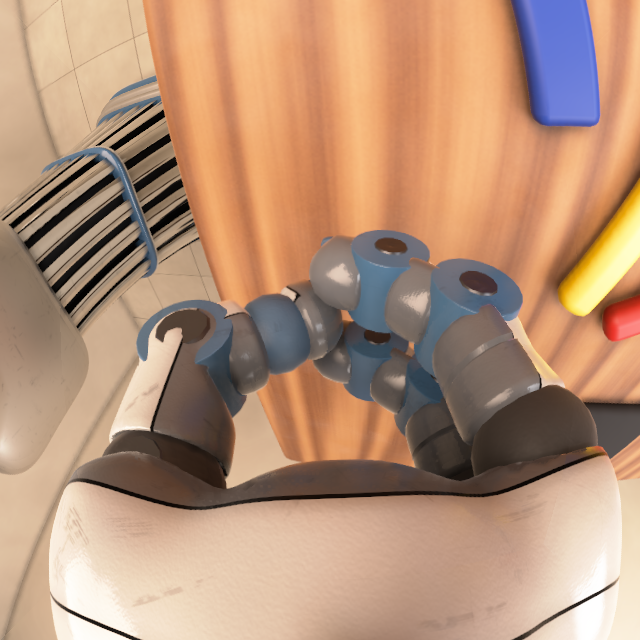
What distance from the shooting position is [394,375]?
0.10 metres

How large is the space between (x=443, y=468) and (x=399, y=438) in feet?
0.90

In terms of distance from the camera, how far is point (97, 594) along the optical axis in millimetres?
25

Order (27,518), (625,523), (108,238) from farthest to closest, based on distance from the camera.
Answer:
(27,518) → (625,523) → (108,238)

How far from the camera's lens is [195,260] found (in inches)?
49.12

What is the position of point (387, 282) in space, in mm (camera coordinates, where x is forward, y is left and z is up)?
(79, -16, 9)

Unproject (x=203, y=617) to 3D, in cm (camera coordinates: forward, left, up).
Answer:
(2.2, 1.1, -2.9)

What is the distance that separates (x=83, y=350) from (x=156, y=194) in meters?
0.34

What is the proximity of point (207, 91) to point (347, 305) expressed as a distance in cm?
13.3

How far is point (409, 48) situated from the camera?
10.1cm

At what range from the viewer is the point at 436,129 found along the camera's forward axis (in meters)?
0.12

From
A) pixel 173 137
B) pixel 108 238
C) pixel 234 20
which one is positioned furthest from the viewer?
pixel 108 238

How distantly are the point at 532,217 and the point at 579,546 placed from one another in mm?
157

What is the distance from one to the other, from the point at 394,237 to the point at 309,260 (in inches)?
4.29

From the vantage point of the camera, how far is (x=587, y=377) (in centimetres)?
20.2

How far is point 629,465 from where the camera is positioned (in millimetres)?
292

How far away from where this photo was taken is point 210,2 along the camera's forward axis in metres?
0.10

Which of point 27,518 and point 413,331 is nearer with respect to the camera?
point 413,331

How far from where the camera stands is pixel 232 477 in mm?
1199

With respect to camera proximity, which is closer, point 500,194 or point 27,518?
point 500,194

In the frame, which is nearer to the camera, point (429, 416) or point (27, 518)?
point (429, 416)

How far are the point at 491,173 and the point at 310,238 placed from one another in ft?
0.34

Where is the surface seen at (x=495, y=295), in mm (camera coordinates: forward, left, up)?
(67, -39, 5)
